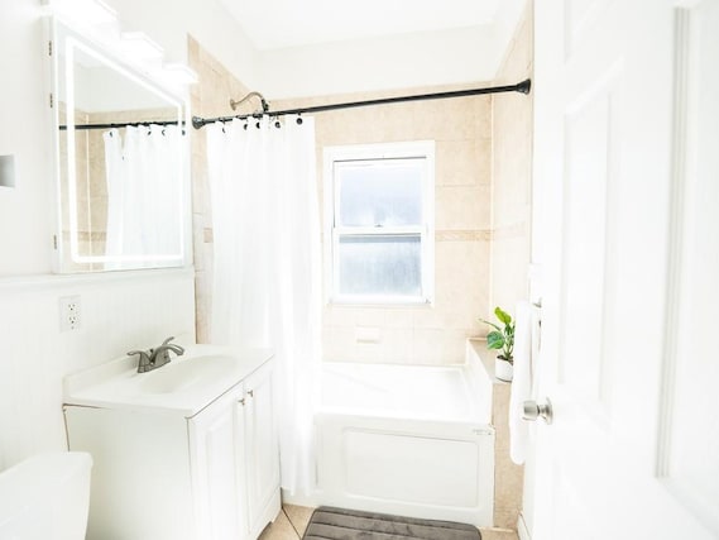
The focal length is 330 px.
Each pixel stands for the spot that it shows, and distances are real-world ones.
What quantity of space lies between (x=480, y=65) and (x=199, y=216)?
2221 millimetres

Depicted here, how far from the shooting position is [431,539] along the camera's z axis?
62.6 inches

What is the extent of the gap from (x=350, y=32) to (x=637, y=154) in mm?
2522

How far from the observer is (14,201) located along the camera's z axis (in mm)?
1037

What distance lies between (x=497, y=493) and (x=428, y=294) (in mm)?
1370

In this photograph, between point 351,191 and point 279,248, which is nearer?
point 279,248

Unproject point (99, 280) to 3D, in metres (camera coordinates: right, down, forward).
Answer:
(-1.01, 0.04, 1.29)

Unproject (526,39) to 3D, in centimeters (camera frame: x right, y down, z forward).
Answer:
(87, -120, 170)

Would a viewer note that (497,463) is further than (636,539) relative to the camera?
Yes

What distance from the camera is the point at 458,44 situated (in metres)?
2.39

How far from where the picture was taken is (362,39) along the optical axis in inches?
97.7

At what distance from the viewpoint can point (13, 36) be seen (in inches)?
40.4

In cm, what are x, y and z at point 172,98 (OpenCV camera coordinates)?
(-97, -89, 172)

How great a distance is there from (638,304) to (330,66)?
8.88ft

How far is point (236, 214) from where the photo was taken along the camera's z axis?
1.81 metres

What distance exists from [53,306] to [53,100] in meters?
0.70

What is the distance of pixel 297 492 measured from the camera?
1.82 metres

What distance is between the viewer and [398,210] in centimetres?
269

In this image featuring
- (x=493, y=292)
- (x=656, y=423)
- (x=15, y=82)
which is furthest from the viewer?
(x=493, y=292)

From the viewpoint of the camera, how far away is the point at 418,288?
2702mm

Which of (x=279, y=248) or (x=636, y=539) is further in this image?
(x=279, y=248)

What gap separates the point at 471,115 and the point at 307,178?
4.83 ft

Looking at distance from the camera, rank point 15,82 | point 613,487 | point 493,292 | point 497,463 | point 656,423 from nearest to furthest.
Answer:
point 656,423, point 613,487, point 15,82, point 497,463, point 493,292
